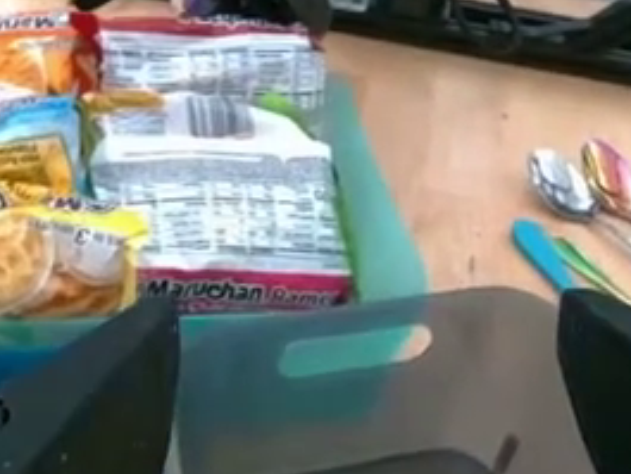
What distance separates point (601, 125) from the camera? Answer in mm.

551mm from the camera.

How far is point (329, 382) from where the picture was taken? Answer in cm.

I'd say 28.6cm.

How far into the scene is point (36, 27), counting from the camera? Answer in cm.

Estimated at 35.2cm.

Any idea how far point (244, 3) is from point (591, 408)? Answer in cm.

Just about 33.2cm.

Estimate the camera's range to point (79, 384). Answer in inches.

3.0in.

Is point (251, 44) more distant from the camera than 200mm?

Yes

